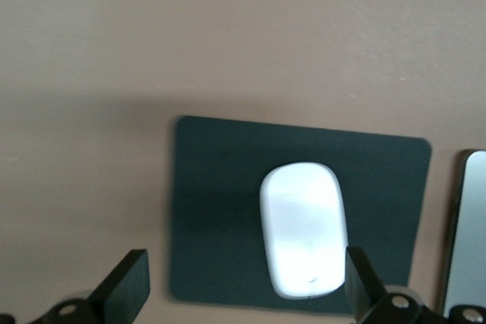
Work out how far the mouse seen at (303, 229) is from the camera's viewpoint. Measure in inches.
10.3
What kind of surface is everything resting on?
a plain beige-brown tabletop
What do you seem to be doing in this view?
reaching for a computer mouse
Based on this wrist cam shot, is the mouse seen at (303, 229) left of where the TCP is now? Answer yes or no.
no
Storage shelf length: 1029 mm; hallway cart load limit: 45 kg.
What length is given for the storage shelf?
The storage shelf is 1029 mm long.
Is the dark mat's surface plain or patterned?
plain
